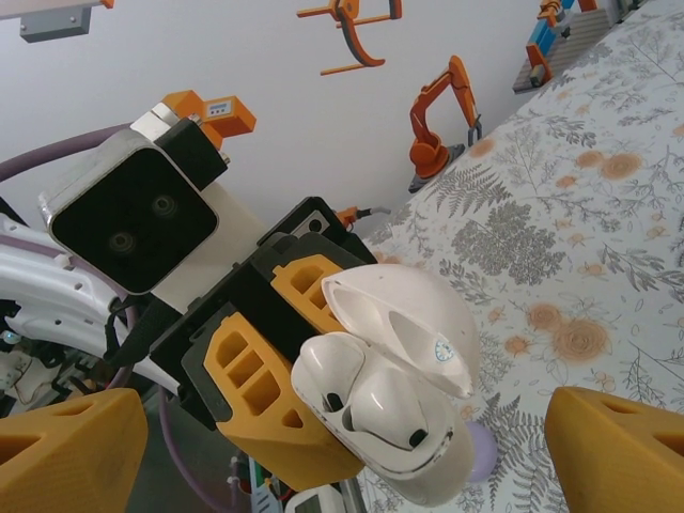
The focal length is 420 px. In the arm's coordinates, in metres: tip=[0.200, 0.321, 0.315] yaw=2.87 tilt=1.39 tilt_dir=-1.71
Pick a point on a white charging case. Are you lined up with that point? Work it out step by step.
White charging case: at (409, 323)
Spot straight below the gripper: (370, 427)
Offset right in the picture ≈ 0.015 m
Offset up in the picture ≈ 0.023 m
Picture right, in the arm's axes = (cos(yaw), sin(yaw)) = (cos(2.87), sin(2.87)) = (-0.963, 0.268)
Picture up, in the arm's axes = (-sin(yaw), cos(yaw)) = (-0.268, -0.963)
Move = offset right * picture right + offset up * picture up = 0.015 * (-0.963, 0.268) + 0.023 * (-0.268, -0.963) = (-0.021, -0.018) m
New position = tip + move = (0.200, 0.321) + (-0.021, -0.018) = (0.179, 0.303) m
Length of the move = sqrt((-0.021)^2 + (-0.018)^2) = 0.028 m
Lined up (within 0.02 m)? 0.028 >= 0.02, so no
